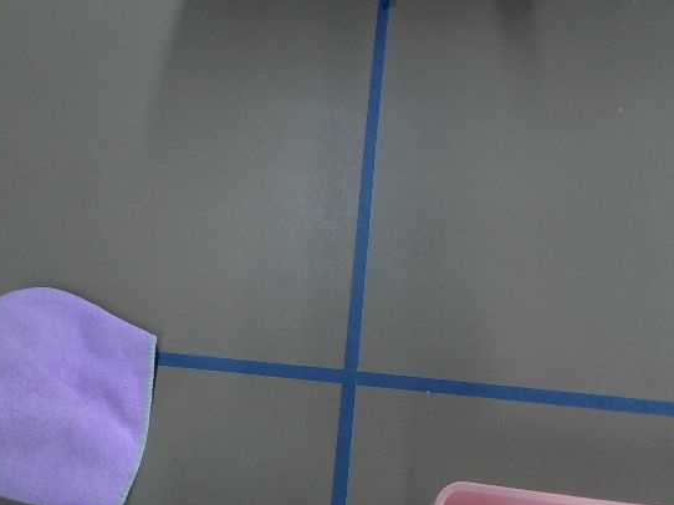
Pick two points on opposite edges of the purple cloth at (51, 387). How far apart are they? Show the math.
Physical size ≈ 14.5 cm
Edges: (21, 501), (75, 297)
Apparent size = √((75 − 21)² + (501 − 297)²) = 211 px
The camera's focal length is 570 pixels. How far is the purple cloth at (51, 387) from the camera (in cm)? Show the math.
Depth = focal length × physical size ÷ apparent size = 570 × 14.5 ÷ 211 = 39.2 cm
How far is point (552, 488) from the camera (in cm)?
38.8
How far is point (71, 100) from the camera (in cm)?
51.1
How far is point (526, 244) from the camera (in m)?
0.451
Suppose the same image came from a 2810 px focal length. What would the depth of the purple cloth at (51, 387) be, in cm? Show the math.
Depth = focal length × physical size ÷ apparent size = 2810 × 14.5 ÷ 211 = 193.1 cm
